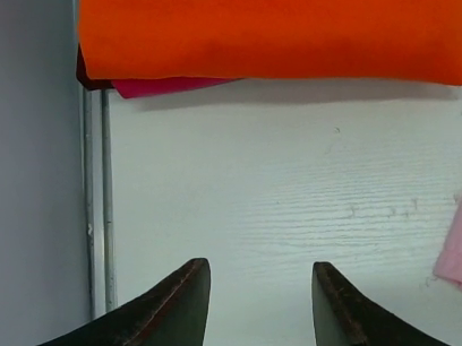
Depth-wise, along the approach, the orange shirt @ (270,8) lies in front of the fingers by 21 cm.
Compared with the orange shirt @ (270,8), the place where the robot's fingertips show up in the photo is lower.
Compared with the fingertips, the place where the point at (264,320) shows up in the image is lower.
